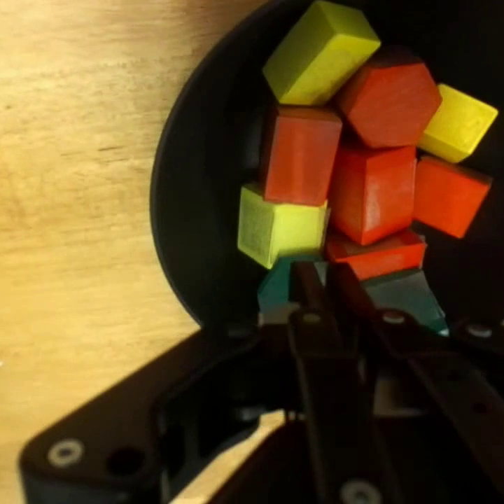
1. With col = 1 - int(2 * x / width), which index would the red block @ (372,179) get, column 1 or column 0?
Column 0.
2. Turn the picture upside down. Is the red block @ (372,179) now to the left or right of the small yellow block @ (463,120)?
Right.
